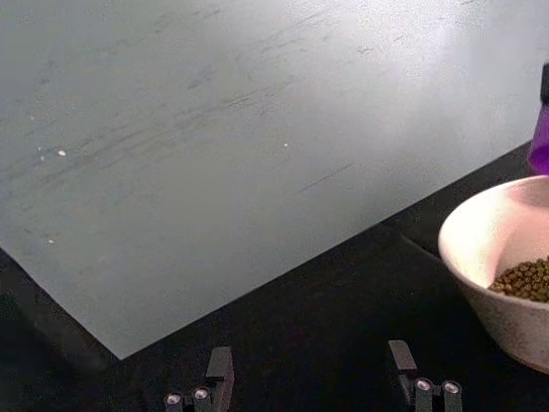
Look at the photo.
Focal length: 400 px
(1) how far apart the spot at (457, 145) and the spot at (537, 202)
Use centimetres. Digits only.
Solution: 58.2
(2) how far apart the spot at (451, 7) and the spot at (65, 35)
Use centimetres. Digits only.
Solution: 64.7
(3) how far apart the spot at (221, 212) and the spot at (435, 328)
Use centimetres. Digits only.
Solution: 47.0
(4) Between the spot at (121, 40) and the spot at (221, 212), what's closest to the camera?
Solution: spot at (121, 40)
